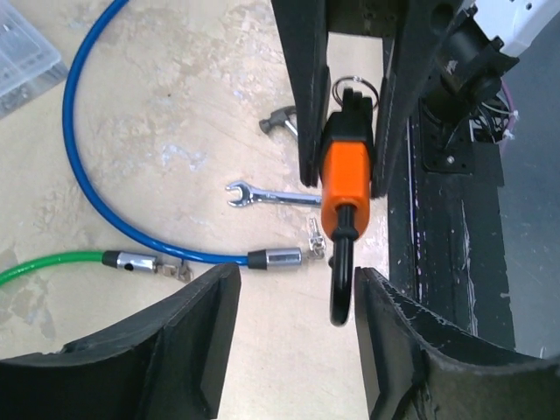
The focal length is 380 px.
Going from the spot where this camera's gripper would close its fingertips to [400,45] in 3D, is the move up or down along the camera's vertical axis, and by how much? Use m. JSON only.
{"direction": "up", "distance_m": 0.085}

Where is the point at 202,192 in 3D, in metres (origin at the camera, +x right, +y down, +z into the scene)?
(-0.094, -0.022, 0.476)

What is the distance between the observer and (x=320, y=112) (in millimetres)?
155

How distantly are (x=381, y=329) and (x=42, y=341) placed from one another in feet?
1.409

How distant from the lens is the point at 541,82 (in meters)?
0.539

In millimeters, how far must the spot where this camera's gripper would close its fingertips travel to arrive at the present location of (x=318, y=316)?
296

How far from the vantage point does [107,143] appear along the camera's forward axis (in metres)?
0.498

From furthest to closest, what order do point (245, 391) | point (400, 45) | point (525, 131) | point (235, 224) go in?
point (525, 131) → point (235, 224) → point (245, 391) → point (400, 45)

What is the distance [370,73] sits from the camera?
54.7cm

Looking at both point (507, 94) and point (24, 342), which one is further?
point (507, 94)

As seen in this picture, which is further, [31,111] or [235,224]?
[31,111]

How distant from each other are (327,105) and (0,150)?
489 mm

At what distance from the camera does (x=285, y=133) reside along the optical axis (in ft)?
1.667

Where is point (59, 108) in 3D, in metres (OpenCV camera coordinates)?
(-0.284, -0.131, 0.514)

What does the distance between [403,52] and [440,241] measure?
0.369 meters

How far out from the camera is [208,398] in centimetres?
11.7

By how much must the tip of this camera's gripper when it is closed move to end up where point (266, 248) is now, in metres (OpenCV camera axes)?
(-0.021, 0.019, 0.285)

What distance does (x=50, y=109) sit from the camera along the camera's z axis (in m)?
0.513

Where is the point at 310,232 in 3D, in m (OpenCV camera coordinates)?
(0.038, 0.027, 0.460)

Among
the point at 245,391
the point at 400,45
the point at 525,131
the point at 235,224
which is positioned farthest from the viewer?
the point at 525,131

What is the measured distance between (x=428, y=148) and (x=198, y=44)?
360 mm

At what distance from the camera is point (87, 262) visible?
444mm

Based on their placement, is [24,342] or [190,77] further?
[190,77]

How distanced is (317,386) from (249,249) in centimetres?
16.9

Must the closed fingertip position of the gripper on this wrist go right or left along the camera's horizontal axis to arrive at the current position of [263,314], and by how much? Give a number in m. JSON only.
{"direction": "left", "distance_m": 0.024}

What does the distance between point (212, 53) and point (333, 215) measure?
480mm

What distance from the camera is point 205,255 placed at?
16.99 inches
